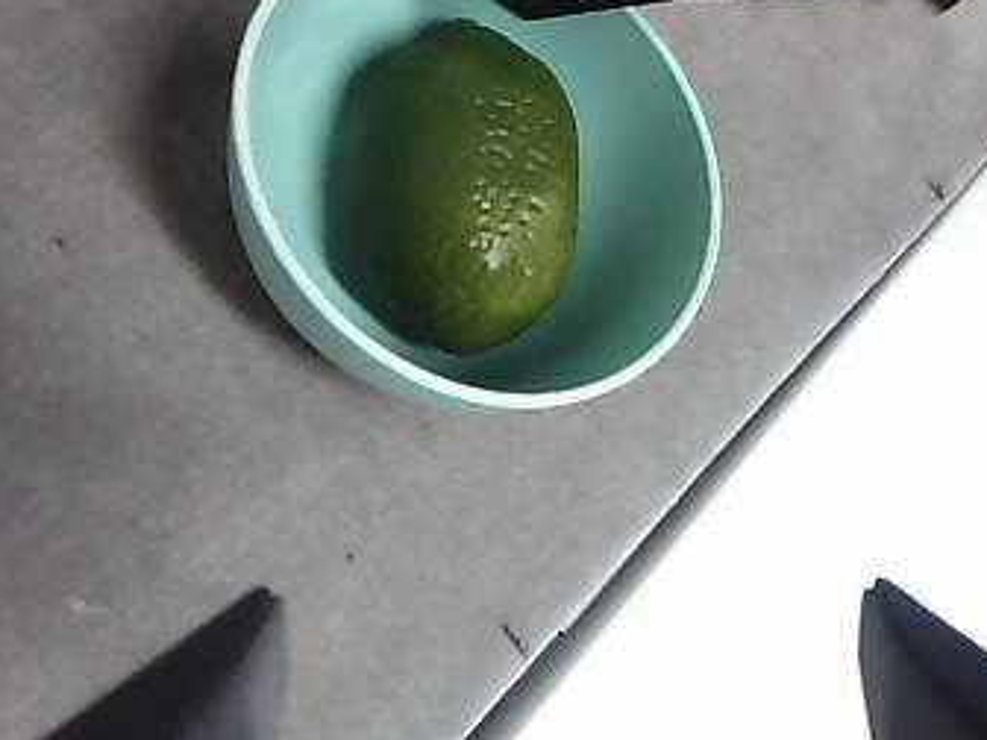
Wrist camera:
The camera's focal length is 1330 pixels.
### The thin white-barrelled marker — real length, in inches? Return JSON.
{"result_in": null}

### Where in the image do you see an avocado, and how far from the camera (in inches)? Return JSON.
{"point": [462, 180], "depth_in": 11.9}

